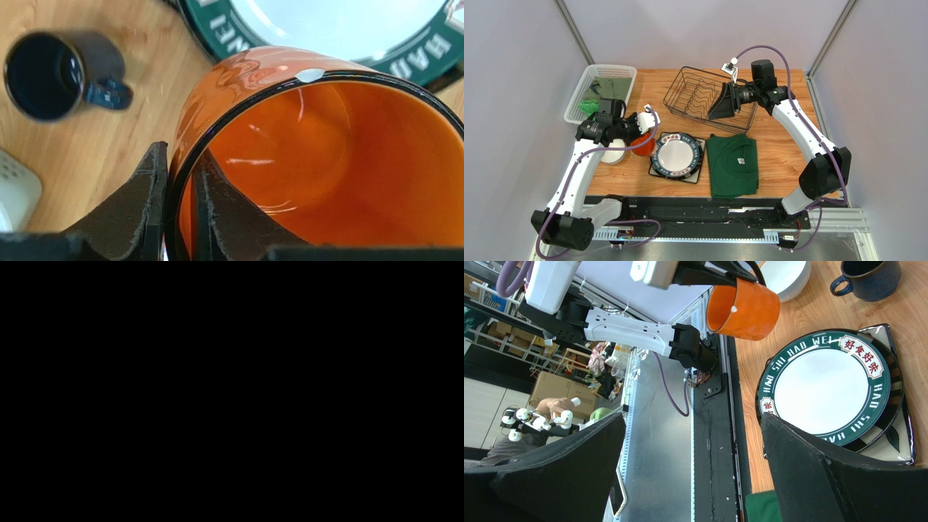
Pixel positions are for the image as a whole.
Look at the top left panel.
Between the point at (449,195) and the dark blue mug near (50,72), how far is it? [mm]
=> 292
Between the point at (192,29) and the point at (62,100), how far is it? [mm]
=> 118
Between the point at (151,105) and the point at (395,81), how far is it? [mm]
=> 262
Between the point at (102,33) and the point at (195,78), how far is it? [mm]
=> 87
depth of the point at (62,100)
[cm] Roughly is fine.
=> 33
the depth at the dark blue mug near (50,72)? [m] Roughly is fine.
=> 0.33
